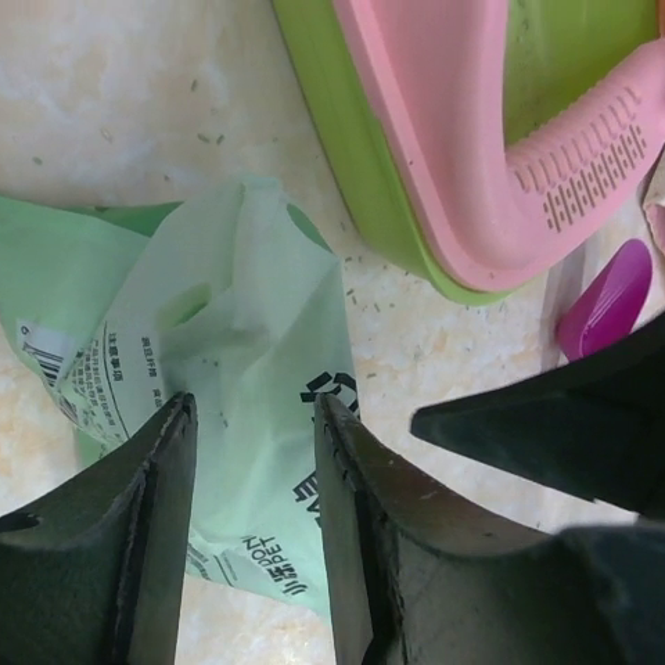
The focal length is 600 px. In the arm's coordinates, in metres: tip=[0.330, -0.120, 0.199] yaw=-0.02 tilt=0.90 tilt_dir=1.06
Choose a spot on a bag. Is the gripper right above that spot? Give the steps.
Bag: pixel (161, 301)
Spot straight below the gripper: (204, 390)
Gap right in the picture ~ -0.009 m
Gap up in the picture ~ 0.025 m
Picture right, in the arm's axes = (cos(yaw), sin(yaw)) = (cos(-0.02), sin(-0.02)) = (1.000, -0.020)
Picture up, in the arm's axes = (-sin(yaw), cos(yaw)) = (0.020, 1.000)
Move = gap right * picture right + gap up * picture up = -0.009 * (1.000, -0.020) + 0.025 * (0.020, 1.000) = (-0.008, 0.025) m
Target = tip + move = (0.330, -0.120) + (-0.008, 0.025) = (0.322, -0.095) m
Distance to move = sqrt((-0.008)**2 + 0.025**2) = 0.026 m
Lined up (within 0.02 m)? 0.026 >= 0.02, so no
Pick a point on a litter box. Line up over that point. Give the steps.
Litter box: pixel (442, 79)
Spot straight below the gripper: (204, 390)
Gap right in the picture ~ 0.143 m
Gap up in the picture ~ 0.121 m
Picture right, in the arm's axes = (cos(yaw), sin(yaw)) = (cos(-0.02), sin(-0.02)) = (1.000, -0.020)
Picture up, in the arm's axes = (-sin(yaw), cos(yaw)) = (0.020, 1.000)
Move = gap right * picture right + gap up * picture up = 0.143 * (1.000, -0.020) + 0.121 * (0.020, 1.000) = (0.145, 0.118) m
Target = tip + move = (0.330, -0.120) + (0.145, 0.118) = (0.475, -0.002) m
Distance to move = sqrt(0.145**2 + 0.118**2) = 0.187 m
Already lined up (within 0.02 m)? 0.187 >= 0.02, so no
